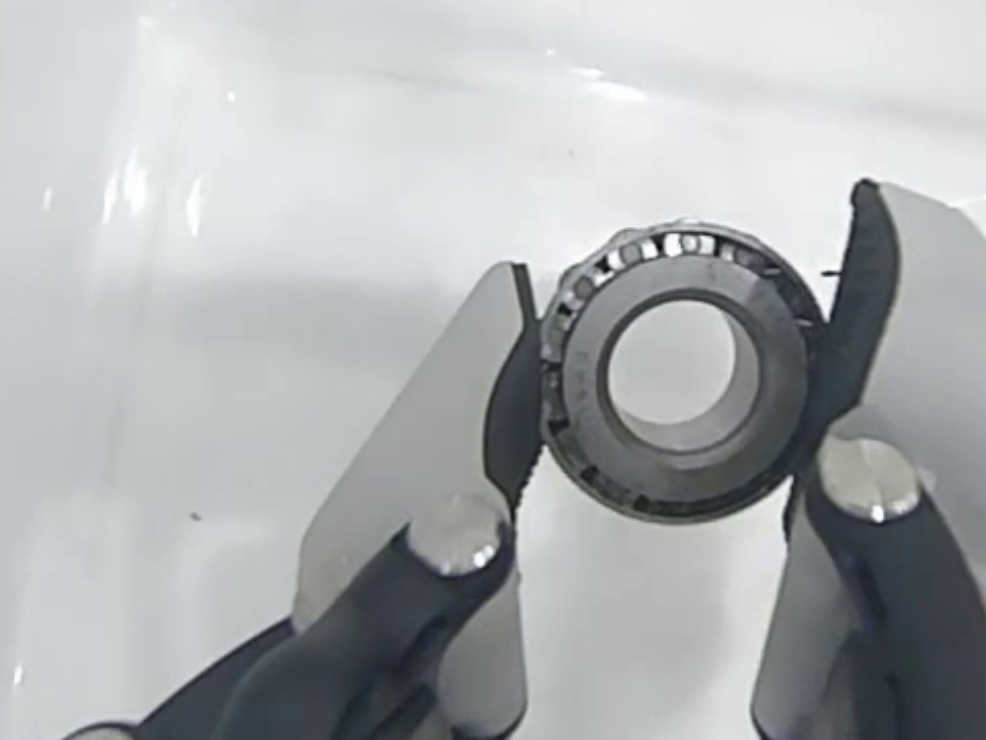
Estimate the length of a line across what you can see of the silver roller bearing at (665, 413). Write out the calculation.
Real size ≈ 3.7 cm
Opposite edges: (647, 516), (700, 224)
Size in the image = √((700 − 647)² + (516 − 224)²) = 297 px
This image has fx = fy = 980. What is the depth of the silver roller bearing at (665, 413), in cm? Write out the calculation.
Distance from the camera = focal length × real size ÷ size in the image = 980 × 3.7 ÷ 297 = 12.2 cm
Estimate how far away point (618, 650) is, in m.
0.17
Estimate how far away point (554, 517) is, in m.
0.17
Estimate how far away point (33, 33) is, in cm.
16.1
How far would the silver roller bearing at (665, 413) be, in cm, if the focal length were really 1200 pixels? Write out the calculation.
Distance from the camera = focal length × real size ÷ size in the image = 1200 × 3.7 ÷ 297 = 14.9 cm
